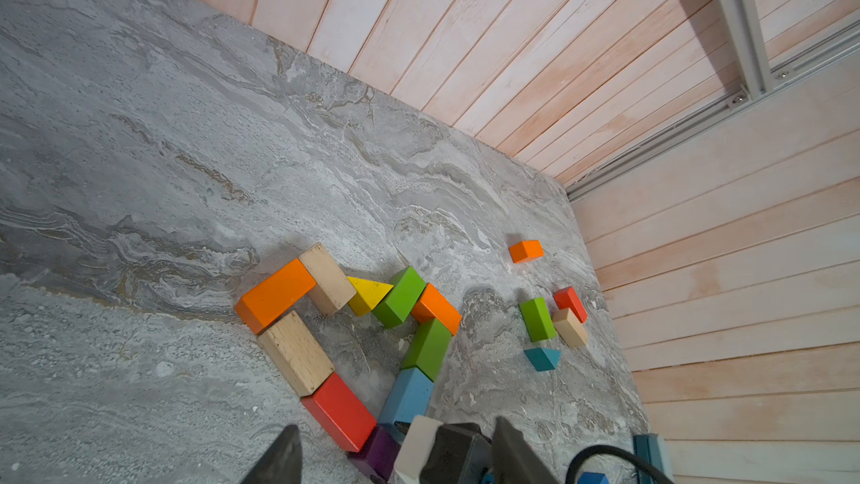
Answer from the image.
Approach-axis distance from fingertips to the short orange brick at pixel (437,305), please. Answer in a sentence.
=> The short orange brick at pixel (437,305) is 9.3 inches ahead.
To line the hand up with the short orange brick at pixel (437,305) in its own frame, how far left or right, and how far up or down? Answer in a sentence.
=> To line the gripper up with the short orange brick at pixel (437,305) in its own frame, it should move 1.8 inches to the right and 5.0 inches down.
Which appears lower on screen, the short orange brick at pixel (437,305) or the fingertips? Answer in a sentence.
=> In the shot, the fingertips appear lower than the short orange brick at pixel (437,305).
